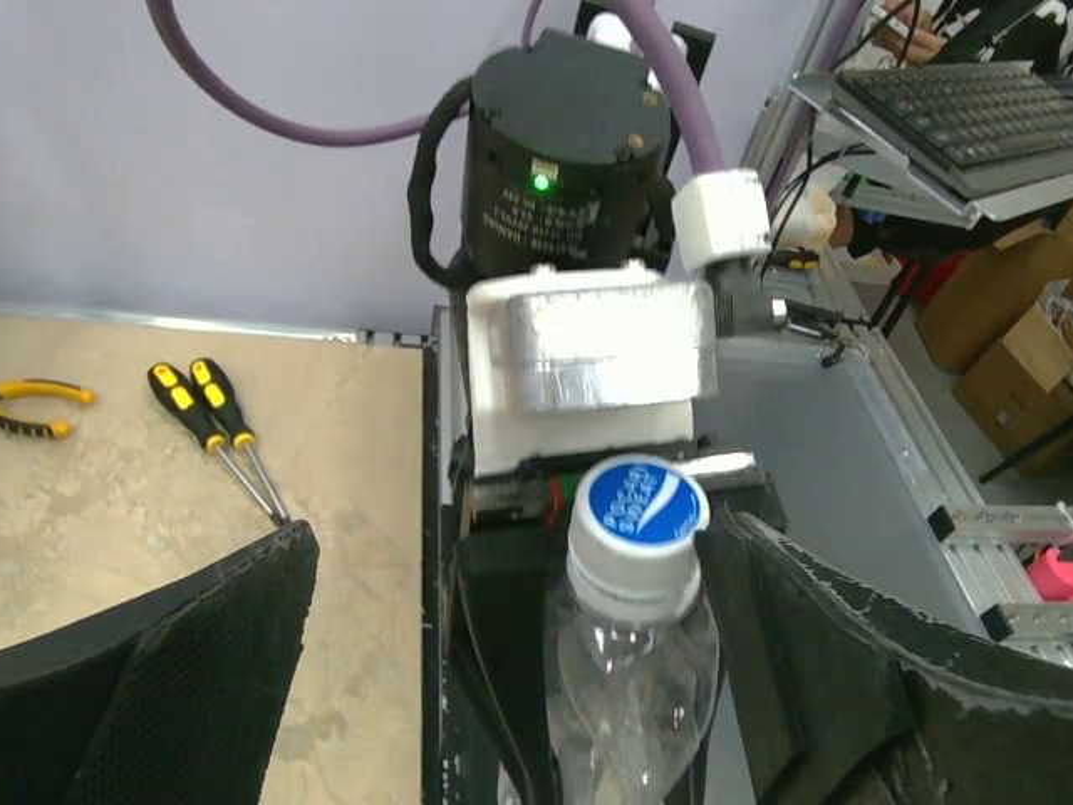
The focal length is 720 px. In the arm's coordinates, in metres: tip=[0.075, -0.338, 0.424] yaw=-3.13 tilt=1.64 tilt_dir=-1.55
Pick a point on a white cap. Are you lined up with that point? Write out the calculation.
White cap: at (641, 503)
Going straight down, the gripper lands at: (492, 647)
Gap right in the picture ~ 0.025 m
Gap up in the picture ~ 0.007 m
Picture right, in the arm's axes = (cos(yaw), sin(yaw)) = (cos(-3.13), sin(-3.13)) = (-1.000, -0.012)
Picture up, in the arm's axes = (-sin(yaw), cos(yaw)) = (0.012, -1.000)
Move = gap right * picture right + gap up * picture up = 0.025 * (-1.000, -0.012) + 0.007 * (0.012, -1.000) = (-0.025, -0.007) m
New position = tip + move = (0.075, -0.338) + (-0.025, -0.007) = (0.050, -0.345) m
Length of the move = sqrt((-0.025)**2 + (-0.007)**2) = 0.026 m
Lined up (within 0.02 m)? 0.026 >= 0.02, so no
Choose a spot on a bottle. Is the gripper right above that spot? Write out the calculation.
Bottle: at (631, 629)
Going straight down, the gripper lands at: (492, 647)
Gap right in the picture ~ 0.029 m
Gap up in the picture ~ -0.006 m, after correcting for the viewing angle (in raw pixels, the point is above the landing spot)
Picture right, in the arm's axes = (cos(yaw), sin(yaw)) = (cos(-3.13), sin(-3.13)) = (-1.000, -0.012)
Picture up, in the arm's axes = (-sin(yaw), cos(yaw)) = (0.012, -1.000)
Move = gap right * picture right + gap up * picture up = 0.029 * (-1.000, -0.012) + (-0.006) * (0.012, -1.000) = (-0.029, 0.006) m
New position = tip + move = (0.075, -0.338) + (-0.029, 0.006) = (0.046, -0.332) m
Length of the move = sqrt((-0.029)**2 + 0.006**2) = 0.030 m
Lined up (within 0.02 m)? 0.030 >= 0.02, so no
